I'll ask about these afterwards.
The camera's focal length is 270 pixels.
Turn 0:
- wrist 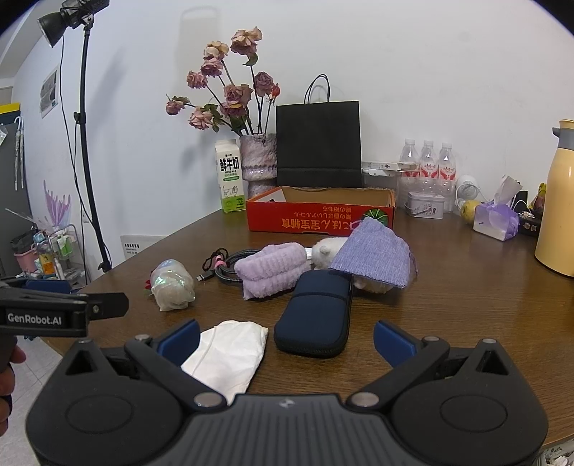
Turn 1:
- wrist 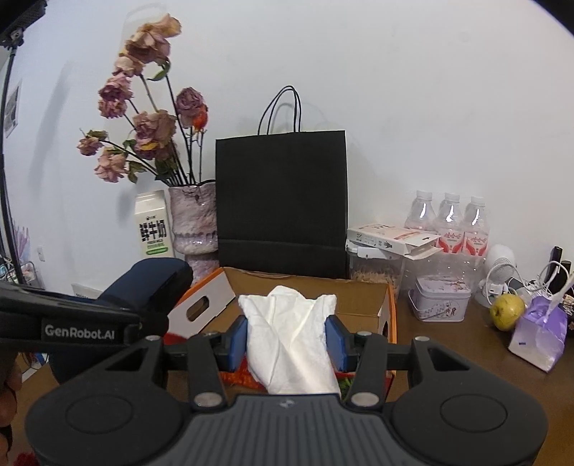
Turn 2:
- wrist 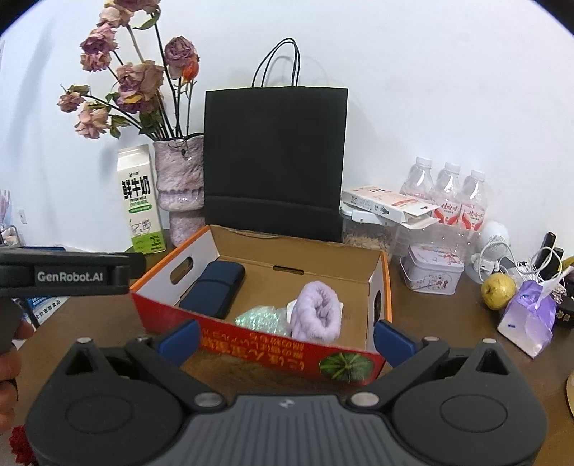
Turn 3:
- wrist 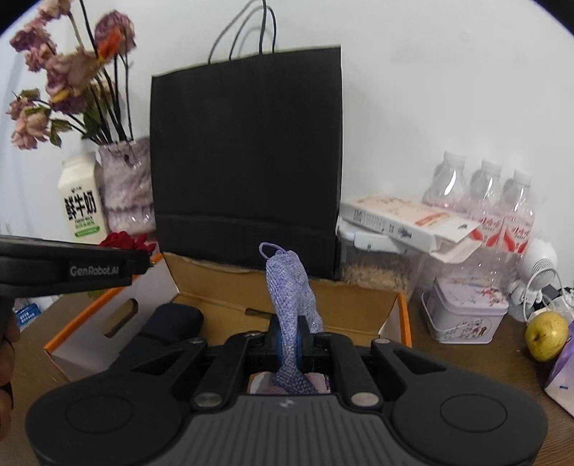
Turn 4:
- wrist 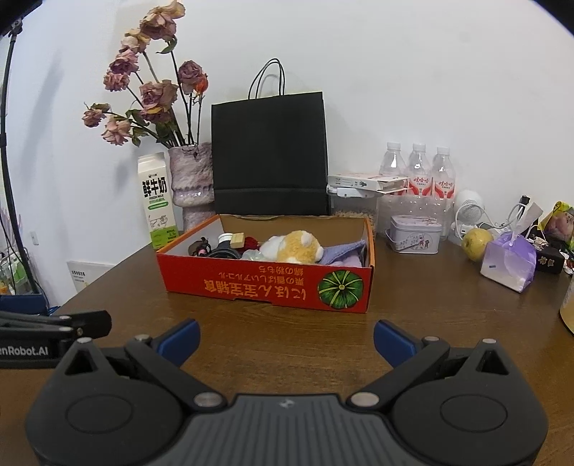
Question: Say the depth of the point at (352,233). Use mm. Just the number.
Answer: 524

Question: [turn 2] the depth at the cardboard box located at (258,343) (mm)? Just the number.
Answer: 275

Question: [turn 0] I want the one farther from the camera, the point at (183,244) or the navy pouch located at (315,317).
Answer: point at (183,244)

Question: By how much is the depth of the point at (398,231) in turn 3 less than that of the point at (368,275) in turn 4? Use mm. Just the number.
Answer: 55

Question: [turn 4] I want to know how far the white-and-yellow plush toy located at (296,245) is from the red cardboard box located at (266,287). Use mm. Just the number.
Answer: 75

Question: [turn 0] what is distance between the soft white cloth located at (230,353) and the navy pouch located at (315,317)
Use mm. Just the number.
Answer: 91

